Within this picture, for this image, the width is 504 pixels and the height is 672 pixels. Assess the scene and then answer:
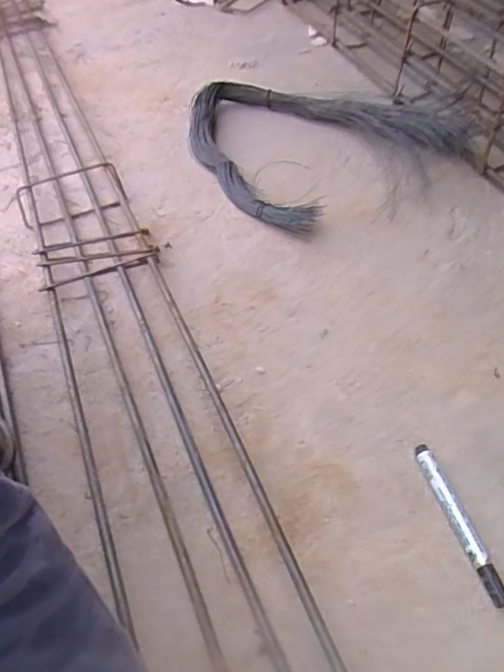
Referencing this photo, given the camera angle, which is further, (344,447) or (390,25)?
(390,25)

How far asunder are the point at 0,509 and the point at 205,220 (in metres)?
0.583

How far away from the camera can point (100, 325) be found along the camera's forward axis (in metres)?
0.669

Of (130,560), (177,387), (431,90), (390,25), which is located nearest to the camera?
(130,560)

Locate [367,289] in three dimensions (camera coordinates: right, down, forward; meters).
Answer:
(0.141, -0.057, 0.683)

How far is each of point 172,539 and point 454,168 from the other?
25.28 inches

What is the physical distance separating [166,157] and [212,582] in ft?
2.175

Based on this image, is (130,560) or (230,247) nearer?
(130,560)

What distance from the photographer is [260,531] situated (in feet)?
1.623

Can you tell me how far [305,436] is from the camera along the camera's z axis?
559mm

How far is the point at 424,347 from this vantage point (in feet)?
2.032

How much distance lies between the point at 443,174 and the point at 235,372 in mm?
445

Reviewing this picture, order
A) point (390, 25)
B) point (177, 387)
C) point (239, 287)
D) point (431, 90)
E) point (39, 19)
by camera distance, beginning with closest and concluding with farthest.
point (177, 387), point (239, 287), point (431, 90), point (390, 25), point (39, 19)

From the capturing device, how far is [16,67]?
1121mm

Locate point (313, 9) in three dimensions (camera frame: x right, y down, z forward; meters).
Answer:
(0.134, -0.717, 1.222)

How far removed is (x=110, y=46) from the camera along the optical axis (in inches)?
46.08

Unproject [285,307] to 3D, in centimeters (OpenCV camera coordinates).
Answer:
(4.0, -3.4, 67.3)

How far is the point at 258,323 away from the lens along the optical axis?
658 mm

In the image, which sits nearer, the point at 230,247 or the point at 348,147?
the point at 230,247

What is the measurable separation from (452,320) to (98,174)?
552 millimetres

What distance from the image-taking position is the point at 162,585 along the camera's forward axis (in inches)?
18.83

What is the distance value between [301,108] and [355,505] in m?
0.680

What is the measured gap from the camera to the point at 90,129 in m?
0.942
